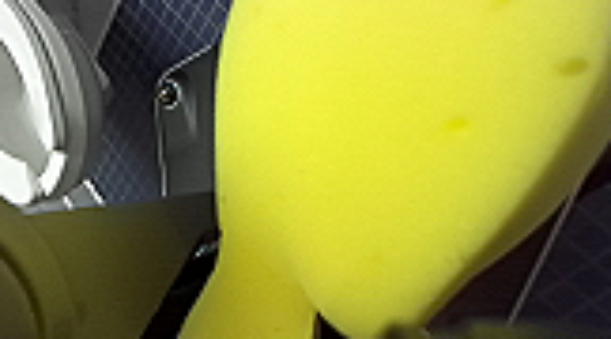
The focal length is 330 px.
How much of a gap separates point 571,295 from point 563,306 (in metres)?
0.023

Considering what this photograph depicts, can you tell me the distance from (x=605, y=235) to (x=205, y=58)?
697 mm

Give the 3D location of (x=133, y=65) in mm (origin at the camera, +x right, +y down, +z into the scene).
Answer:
(-565, -342, 1063)

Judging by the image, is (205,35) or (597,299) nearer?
(597,299)

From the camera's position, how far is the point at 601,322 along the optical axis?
1.814 ft

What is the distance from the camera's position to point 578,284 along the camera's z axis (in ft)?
1.813

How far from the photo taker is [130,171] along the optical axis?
44.19 inches

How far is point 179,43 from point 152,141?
1.054 ft

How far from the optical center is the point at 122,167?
3.730 feet

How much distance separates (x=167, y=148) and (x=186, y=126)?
0.067 meters

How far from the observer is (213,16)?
0.910m

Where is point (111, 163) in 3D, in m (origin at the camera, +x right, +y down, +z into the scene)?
(-0.695, -0.020, 1.148)

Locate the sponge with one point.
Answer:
(390, 145)

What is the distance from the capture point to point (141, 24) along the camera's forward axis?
103.2 centimetres

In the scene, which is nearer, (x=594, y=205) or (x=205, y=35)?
(x=594, y=205)

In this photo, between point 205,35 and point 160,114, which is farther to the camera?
point 205,35

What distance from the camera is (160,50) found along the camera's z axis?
1009mm

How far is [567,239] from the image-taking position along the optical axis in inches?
21.59
